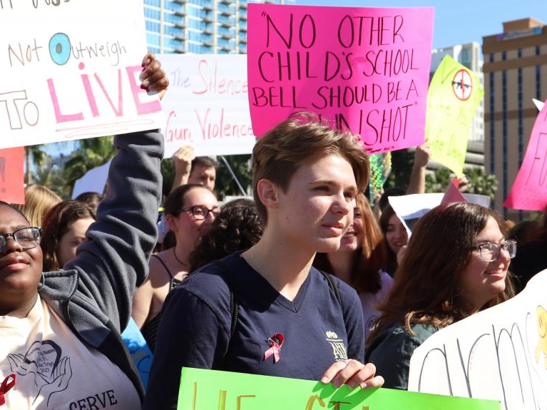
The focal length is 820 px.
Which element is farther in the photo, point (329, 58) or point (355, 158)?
point (329, 58)

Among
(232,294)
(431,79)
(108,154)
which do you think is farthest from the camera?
(108,154)

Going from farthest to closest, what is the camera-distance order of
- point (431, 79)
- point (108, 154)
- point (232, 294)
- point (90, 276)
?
point (108, 154)
point (431, 79)
point (90, 276)
point (232, 294)

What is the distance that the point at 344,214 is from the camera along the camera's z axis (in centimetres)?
220

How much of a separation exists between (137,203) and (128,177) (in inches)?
3.8

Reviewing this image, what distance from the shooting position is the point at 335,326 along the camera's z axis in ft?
7.48

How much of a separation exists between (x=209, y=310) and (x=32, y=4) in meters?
1.19

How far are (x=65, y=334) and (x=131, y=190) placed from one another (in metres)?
0.54

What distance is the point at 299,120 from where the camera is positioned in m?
2.37

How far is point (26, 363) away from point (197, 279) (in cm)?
52

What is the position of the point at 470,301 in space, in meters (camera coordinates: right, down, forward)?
(0.66, 0.32, 2.74)

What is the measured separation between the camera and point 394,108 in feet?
14.5

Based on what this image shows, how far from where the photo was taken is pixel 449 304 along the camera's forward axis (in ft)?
8.80

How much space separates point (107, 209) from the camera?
264cm

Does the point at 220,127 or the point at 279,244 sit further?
the point at 220,127

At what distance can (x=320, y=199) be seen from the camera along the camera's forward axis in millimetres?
2169

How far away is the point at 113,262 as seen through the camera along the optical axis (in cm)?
255

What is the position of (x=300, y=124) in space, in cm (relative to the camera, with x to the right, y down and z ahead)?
(8, -23, 231)

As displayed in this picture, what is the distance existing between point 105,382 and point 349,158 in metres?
0.91

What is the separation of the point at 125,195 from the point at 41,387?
709 millimetres

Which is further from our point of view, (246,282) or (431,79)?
(431,79)

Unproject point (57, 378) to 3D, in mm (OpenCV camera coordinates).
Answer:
(-570, 459, 2193)

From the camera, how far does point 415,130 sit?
178 inches
